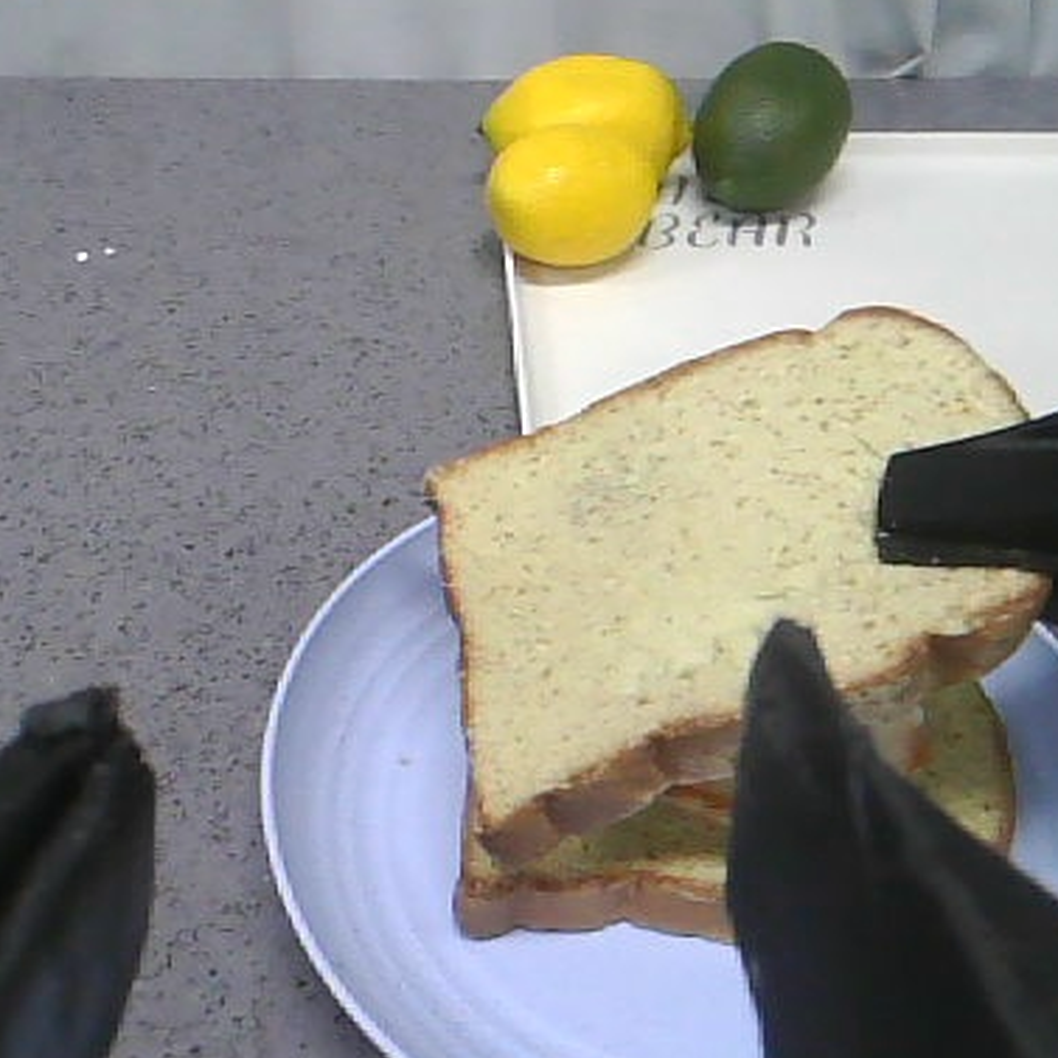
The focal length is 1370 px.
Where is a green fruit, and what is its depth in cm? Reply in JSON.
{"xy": [770, 124], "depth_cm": 59.0}
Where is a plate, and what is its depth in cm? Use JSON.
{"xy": [596, 1050], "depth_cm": 31.9}
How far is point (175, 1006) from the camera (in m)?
0.33
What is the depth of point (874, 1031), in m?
0.09
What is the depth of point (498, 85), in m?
0.74
